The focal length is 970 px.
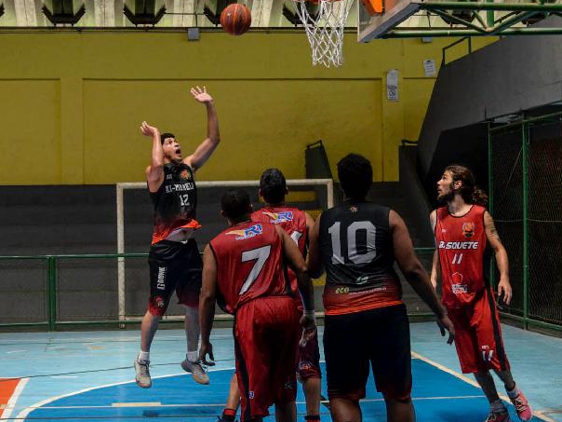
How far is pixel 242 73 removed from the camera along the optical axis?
1993cm

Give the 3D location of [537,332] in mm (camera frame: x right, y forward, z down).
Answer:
(3862, 14816, 1824)

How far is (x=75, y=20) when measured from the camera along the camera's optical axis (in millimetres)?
20018

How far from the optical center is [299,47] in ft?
66.0

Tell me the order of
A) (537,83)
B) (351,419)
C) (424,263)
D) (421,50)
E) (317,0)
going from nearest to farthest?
1. (351,419)
2. (317,0)
3. (537,83)
4. (424,263)
5. (421,50)

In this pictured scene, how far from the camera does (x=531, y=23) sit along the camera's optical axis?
15312 millimetres

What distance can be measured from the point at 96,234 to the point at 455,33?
432 inches

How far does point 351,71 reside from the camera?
66.5 ft

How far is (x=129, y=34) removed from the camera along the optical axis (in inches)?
776

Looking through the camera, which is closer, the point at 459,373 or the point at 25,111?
the point at 459,373

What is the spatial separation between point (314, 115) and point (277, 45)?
1.64 meters

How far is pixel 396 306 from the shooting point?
230 inches

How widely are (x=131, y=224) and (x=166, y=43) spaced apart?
154 inches

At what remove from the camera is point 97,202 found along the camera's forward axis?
19202 millimetres

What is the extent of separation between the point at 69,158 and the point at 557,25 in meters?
10.3

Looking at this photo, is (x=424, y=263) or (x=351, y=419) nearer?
(x=351, y=419)

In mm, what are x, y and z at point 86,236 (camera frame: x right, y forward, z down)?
(-3700, 18333, 480)

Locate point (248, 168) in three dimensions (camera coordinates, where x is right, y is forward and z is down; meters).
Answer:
(-0.67, 20.28, -0.90)

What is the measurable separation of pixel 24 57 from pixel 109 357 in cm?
898

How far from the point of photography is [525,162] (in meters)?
14.7

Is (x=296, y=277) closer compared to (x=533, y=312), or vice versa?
(x=296, y=277)

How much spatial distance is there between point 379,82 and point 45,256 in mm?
8444

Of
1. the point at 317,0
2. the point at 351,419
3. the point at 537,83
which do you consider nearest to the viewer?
the point at 351,419
